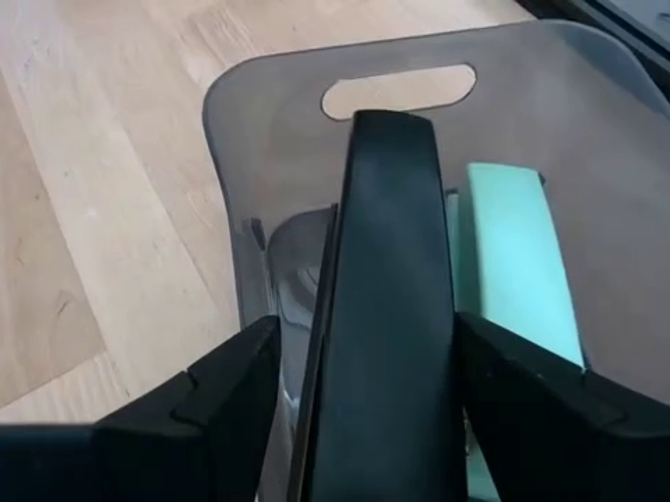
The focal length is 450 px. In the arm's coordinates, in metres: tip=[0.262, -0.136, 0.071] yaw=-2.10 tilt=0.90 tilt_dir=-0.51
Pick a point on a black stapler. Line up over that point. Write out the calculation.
Black stapler: pixel (383, 272)
Where the gripper would land: (365, 331)
Offset right in the picture ≈ 0.004 m
Offset up in the picture ≈ 0.009 m
Picture right, in the arm's axes = (cos(yaw), sin(yaw)) = (cos(-2.10), sin(-2.10)) = (-0.505, -0.863)
Picture up, in the arm's axes = (-sin(yaw), cos(yaw)) = (0.863, -0.505)
Move = offset right · picture right + offset up · picture up = 0.004 · (-0.505, -0.863) + 0.009 · (0.863, -0.505) = (0.006, -0.008) m
Goal = tip + move = (0.262, -0.136) + (0.006, -0.008) = (0.268, -0.144) m
Distance to move = √(0.006² + (-0.008)²) = 0.010 m
Already lined up (within 0.02 m)? 0.010 < 0.02, so yes
